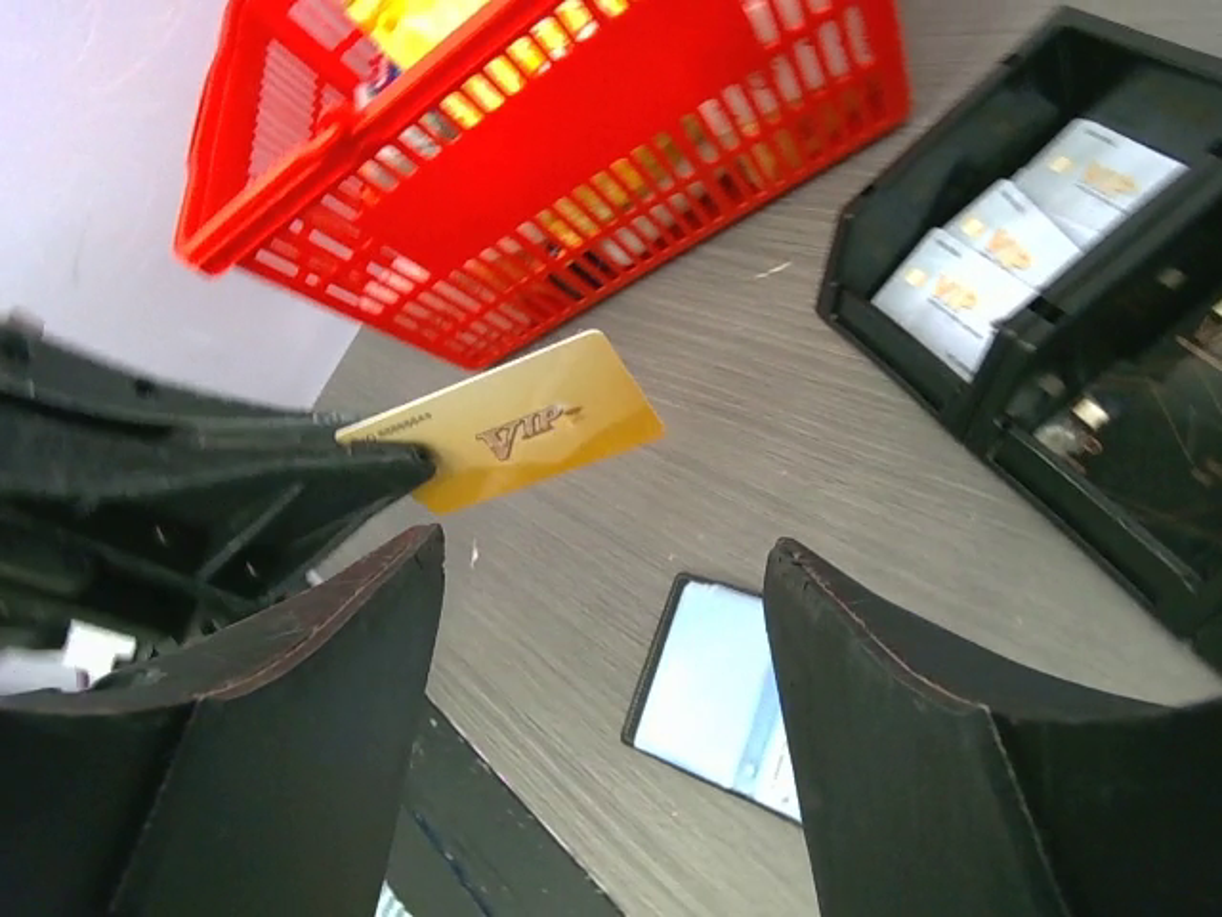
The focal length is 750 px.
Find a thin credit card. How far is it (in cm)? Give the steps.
Location: (1093, 176)
Edge pixels: (1052, 218), (1133, 140)
Size in the image = √((1133 - 1052)² + (218 - 140)²) = 112 px
Actual size ≈ 5.4 cm
Distance = focal length × actual size / size in the image = 750 × 5.4 / 112 = 36.2 cm
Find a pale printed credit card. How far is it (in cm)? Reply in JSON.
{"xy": [1003, 228], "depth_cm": 38.5}
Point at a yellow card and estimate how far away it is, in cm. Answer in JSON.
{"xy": [562, 409], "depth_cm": 21.1}
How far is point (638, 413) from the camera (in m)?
0.211
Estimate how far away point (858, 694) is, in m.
0.092
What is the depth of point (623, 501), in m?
0.492
